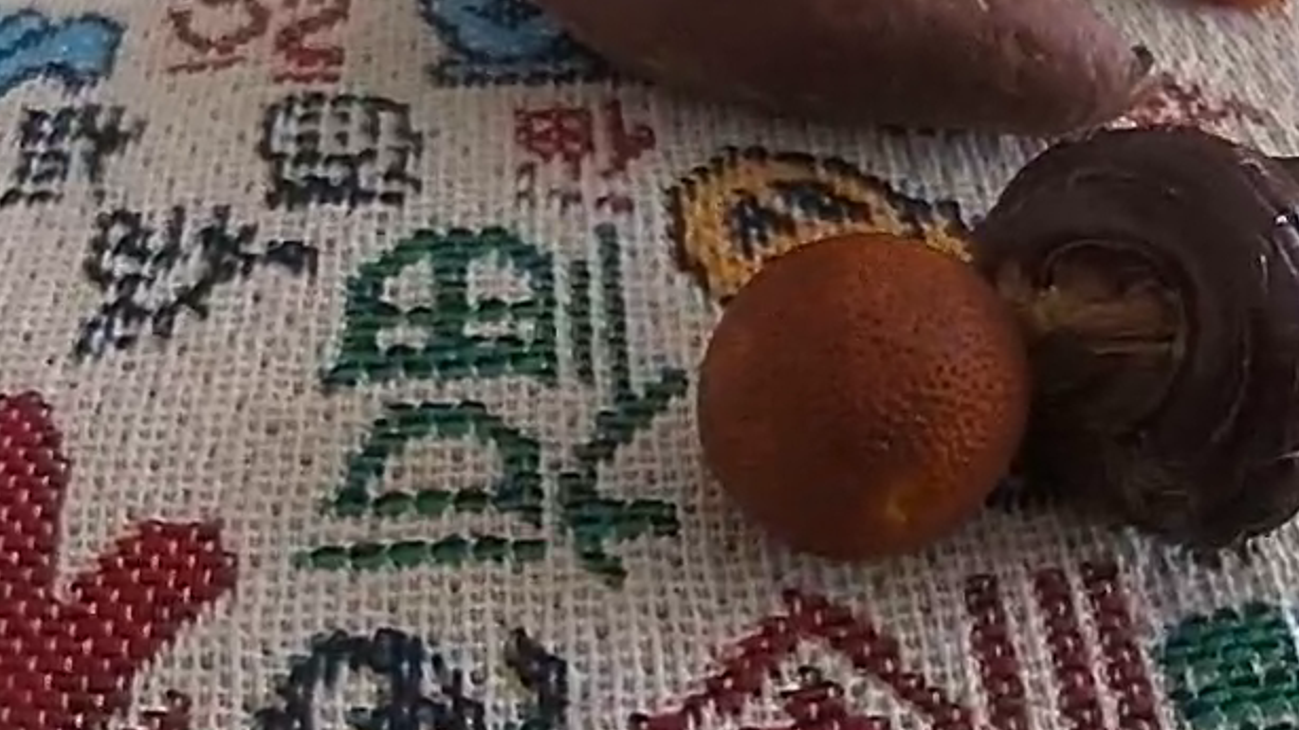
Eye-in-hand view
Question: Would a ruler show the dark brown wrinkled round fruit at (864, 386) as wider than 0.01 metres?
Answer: Yep

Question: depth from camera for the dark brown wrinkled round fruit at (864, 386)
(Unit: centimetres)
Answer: 11.3 centimetres

